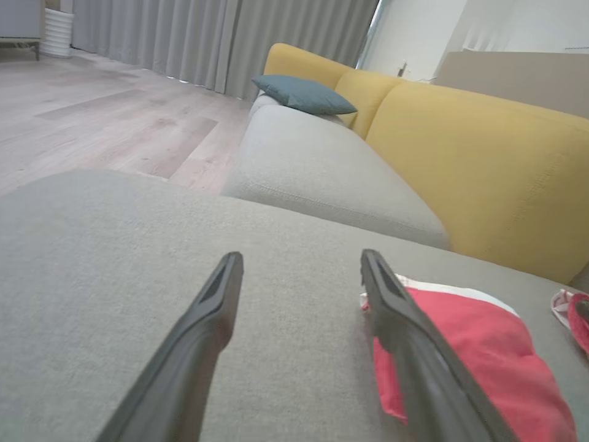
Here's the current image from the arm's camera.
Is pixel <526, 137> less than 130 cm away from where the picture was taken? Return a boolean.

true

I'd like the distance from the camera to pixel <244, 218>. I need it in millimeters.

412 mm

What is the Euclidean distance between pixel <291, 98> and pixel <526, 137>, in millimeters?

1187 mm

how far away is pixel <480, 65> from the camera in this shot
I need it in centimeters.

137.8 cm

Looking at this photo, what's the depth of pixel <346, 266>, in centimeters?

36.5 cm

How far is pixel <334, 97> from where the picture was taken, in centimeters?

178.3 cm

